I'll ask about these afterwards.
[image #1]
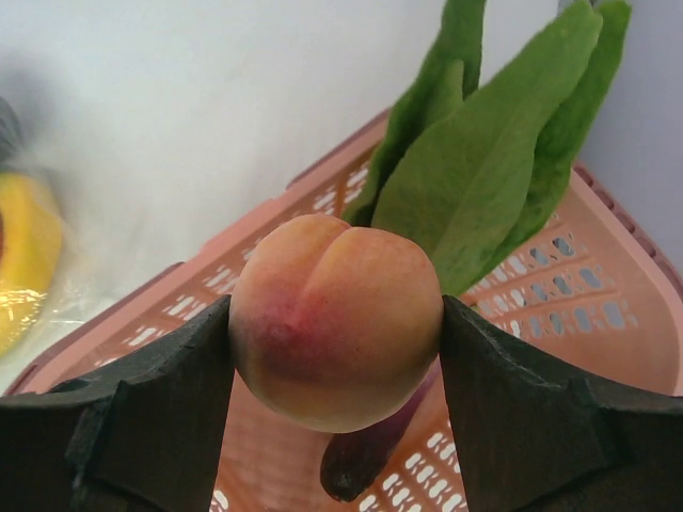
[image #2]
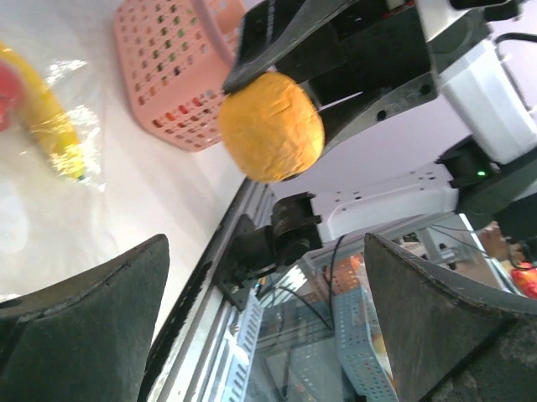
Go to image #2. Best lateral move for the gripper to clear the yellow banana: right.
